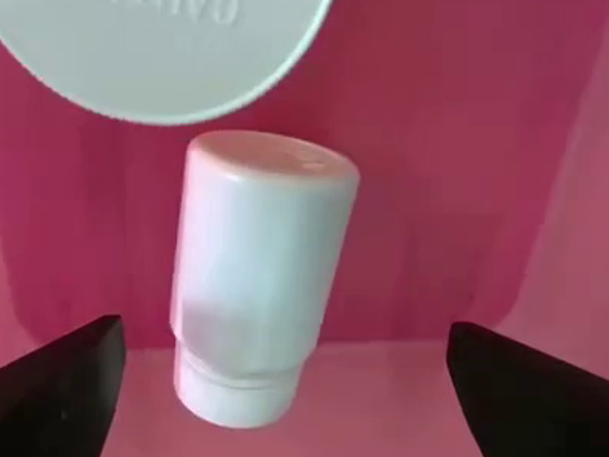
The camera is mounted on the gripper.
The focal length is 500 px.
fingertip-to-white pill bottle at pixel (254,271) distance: 19 mm
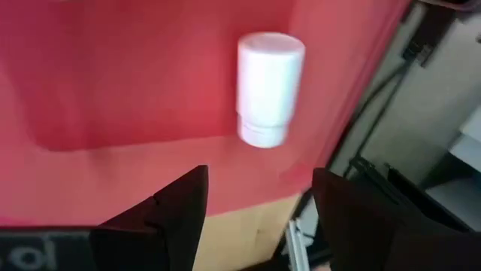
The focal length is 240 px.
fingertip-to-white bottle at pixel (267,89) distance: 65 mm
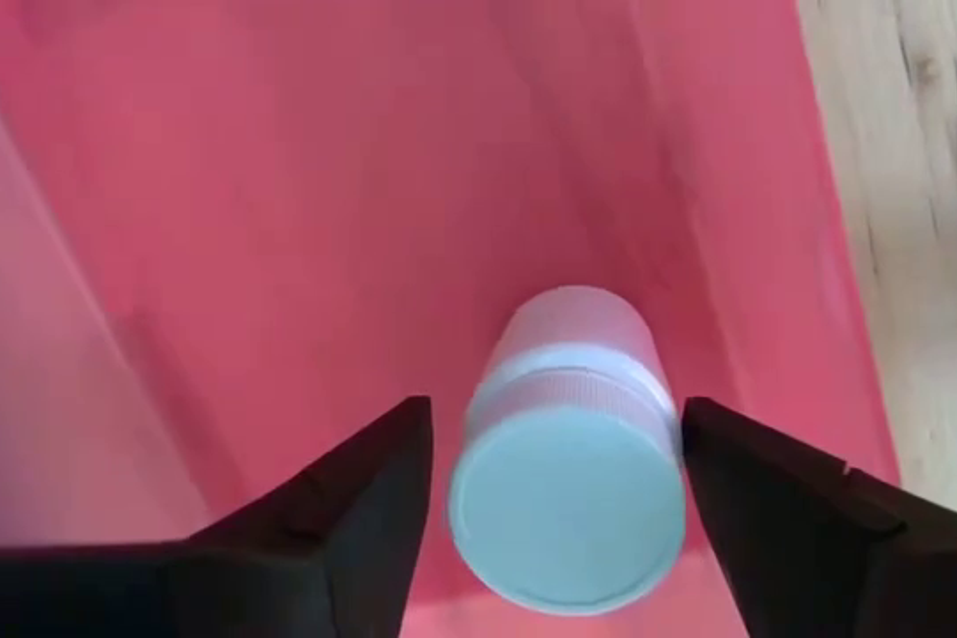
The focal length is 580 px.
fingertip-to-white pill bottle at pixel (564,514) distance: 24 mm
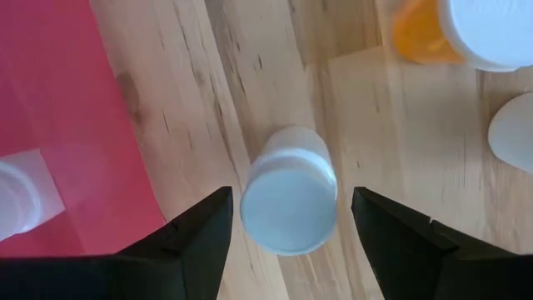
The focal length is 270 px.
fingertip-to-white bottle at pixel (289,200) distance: 14 mm
